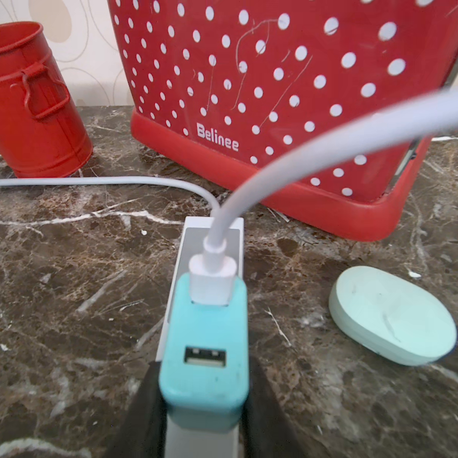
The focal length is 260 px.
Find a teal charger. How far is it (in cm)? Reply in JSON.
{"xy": [204, 369], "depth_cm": 7.3}
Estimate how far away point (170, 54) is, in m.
0.193
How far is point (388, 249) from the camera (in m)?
0.194
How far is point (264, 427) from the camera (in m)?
0.064
